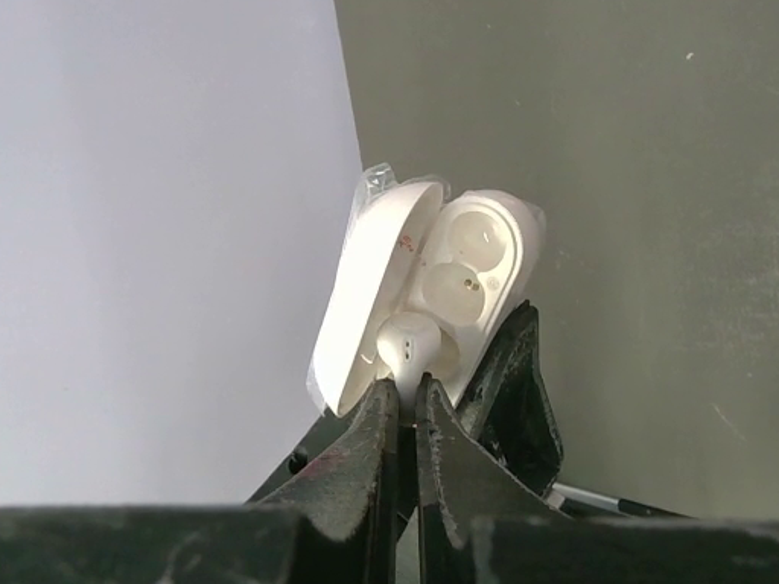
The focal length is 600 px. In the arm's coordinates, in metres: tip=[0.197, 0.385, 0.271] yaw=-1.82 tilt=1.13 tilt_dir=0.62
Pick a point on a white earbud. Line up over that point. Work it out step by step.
White earbud: at (408, 336)
Spot straight below the gripper: (476, 377)
Error right in the image ~ 0.003 m
Error up in the image ~ 0.015 m
Image right, in the arm's axes = (cos(yaw), sin(yaw)) = (cos(-1.82), sin(-1.82)) = (-0.247, -0.969)
Image up, in the arm's axes = (-sin(yaw), cos(yaw)) = (0.969, -0.247)
Move = error right * image right + error up * image up = 0.003 * (-0.247, -0.969) + 0.015 * (0.969, -0.247) = (0.014, -0.007) m
Target = tip + move = (0.197, 0.385) + (0.014, -0.007) = (0.211, 0.378) m
Distance to move = sqrt(0.014**2 + (-0.007)**2) = 0.016 m
Lined up before moving (within 0.02 m)? 0.016 < 0.02, so yes
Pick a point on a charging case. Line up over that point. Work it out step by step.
Charging case: at (455, 260)
Spot straight below the gripper: (476, 377)
Error right in the image ~ 0.005 m (measured in the arm's xy plane; from this camera angle, the point appears left of the landing spot)
Error up in the image ~ 0.032 m
Image right, in the arm's axes = (cos(yaw), sin(yaw)) = (cos(-1.82), sin(-1.82)) = (-0.247, -0.969)
Image up, in the arm's axes = (-sin(yaw), cos(yaw)) = (0.969, -0.247)
Move = error right * image right + error up * image up = 0.005 * (-0.247, -0.969) + 0.032 * (0.969, -0.247) = (0.030, -0.013) m
Target = tip + move = (0.197, 0.385) + (0.030, -0.013) = (0.227, 0.372) m
Distance to move = sqrt(0.030**2 + (-0.013)**2) = 0.033 m
Lined up before moving (within 0.02 m)? 0.033 >= 0.02, so no
